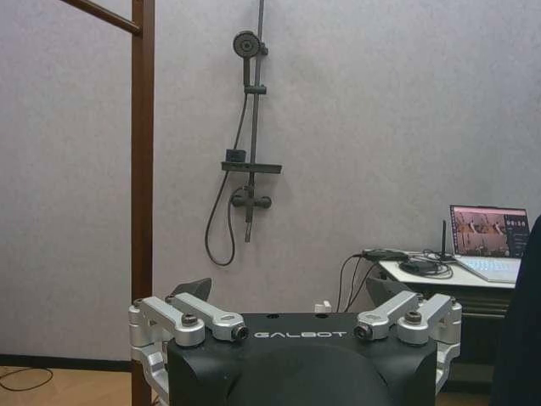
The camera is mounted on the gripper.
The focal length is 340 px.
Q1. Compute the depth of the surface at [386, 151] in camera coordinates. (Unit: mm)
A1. About 1638 millimetres from the camera.

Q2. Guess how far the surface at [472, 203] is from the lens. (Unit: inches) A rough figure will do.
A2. Close to 65 inches.

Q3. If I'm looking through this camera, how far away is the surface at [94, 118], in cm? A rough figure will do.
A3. It's 165 centimetres away.

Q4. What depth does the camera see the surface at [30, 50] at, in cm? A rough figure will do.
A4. I'd estimate 163 centimetres.

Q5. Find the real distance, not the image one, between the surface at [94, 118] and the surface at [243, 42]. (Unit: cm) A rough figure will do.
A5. About 83 centimetres apart.

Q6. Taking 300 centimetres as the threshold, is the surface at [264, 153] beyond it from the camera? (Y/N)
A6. N

